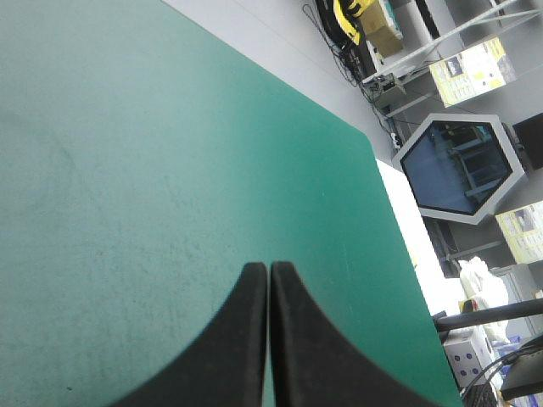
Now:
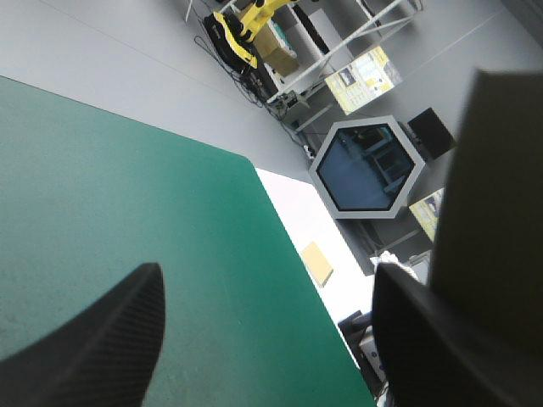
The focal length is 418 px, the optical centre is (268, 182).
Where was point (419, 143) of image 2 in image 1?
[521, 150]
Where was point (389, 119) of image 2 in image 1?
[492, 118]
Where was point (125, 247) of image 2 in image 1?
[274, 201]
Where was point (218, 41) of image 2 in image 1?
[325, 12]
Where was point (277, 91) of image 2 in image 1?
[374, 71]
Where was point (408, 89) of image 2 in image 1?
[521, 89]
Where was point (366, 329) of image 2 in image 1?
[451, 331]
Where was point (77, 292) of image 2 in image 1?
[240, 234]
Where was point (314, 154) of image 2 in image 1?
[400, 144]
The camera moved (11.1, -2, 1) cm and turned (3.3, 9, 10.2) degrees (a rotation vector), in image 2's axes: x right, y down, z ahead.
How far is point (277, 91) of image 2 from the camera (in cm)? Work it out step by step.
Match in image 1: (374, 71)
Lens distortion: small
With the camera's turn undone = (374, 71) rotated by (-3.3, -9, -10.2) degrees = (287, 88)
Disparity in x = 287 − 277 = 10 px
Pixels from centre = 287 − 268 = 19 px
Depth = (focal length × move right − pixels from centre × move ahead) / disparity = (418 × 11.1 − 19 × 1) / 10 = (4639.8 − 19) / 10 = 4620.8 / 10 = 462.1 cm
